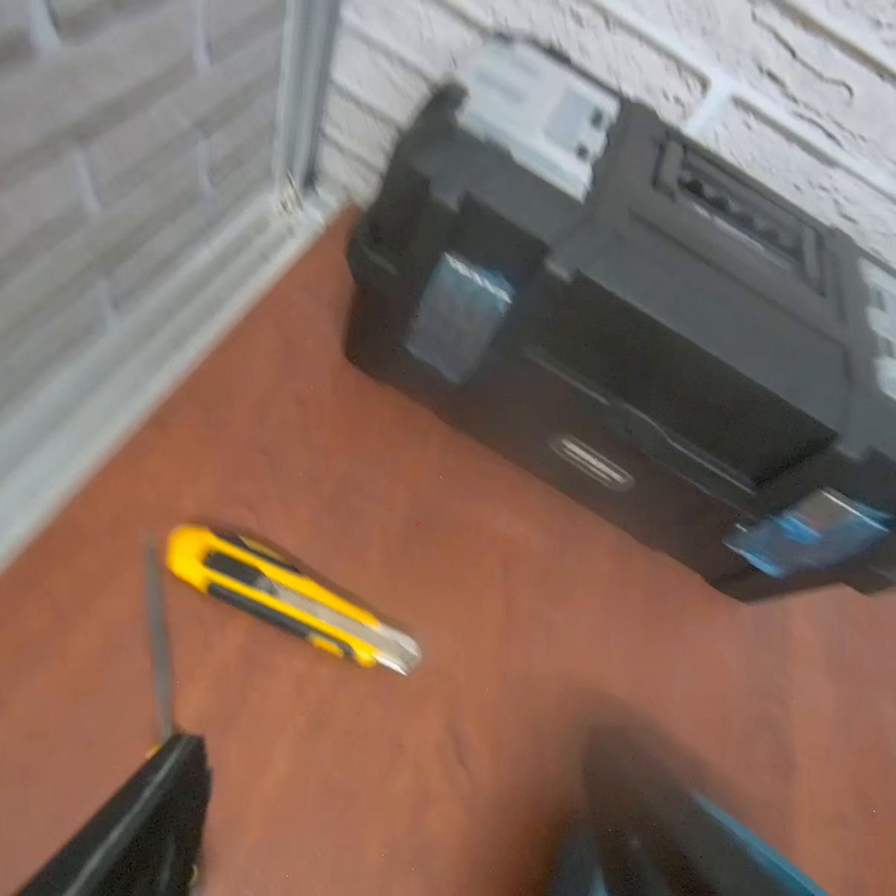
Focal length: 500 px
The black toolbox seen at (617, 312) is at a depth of twenty-seven centimetres.
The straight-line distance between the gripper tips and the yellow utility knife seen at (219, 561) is twenty-three centimetres.
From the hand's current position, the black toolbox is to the right.
